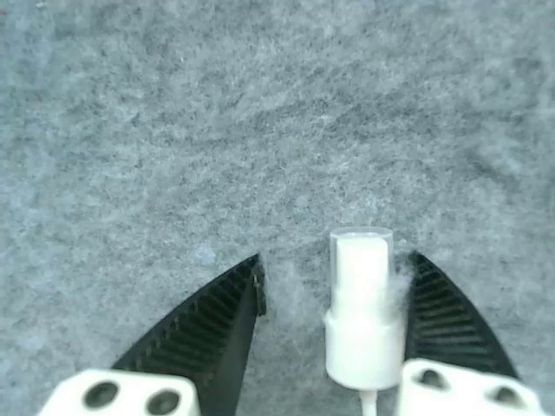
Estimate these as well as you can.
The z-distance from the camera to the point at x=374, y=106 is 5 inches.
Measured in 3D, the distance from the point at x=421, y=68 to the point at x=455, y=217 is 2 inches.
The camera is separated from the point at x=455, y=217 by 5 inches.
Along the camera's viewing axis, the point at x=421, y=68 is 5 inches out.
A straight line from the point at x=481, y=62 to the point at x=314, y=97 would be 2 inches long.
The Euclidean distance from the point at x=374, y=106 to the point at x=516, y=276 measures 3 inches.
